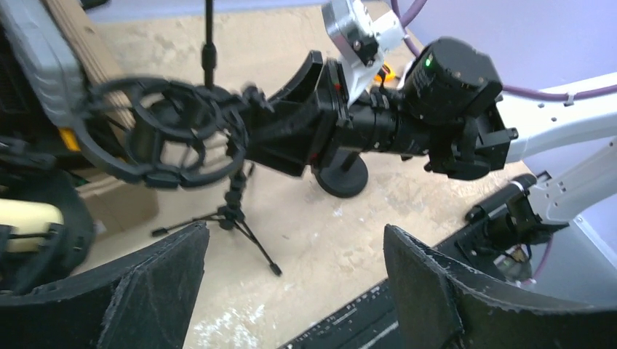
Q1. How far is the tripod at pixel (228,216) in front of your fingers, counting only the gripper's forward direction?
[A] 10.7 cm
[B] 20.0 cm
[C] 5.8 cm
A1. B

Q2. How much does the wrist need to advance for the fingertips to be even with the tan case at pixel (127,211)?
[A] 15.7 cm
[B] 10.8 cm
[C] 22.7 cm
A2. A

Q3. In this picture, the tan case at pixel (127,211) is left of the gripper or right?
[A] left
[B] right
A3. A

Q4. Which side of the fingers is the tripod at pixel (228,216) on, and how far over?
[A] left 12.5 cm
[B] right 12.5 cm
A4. A

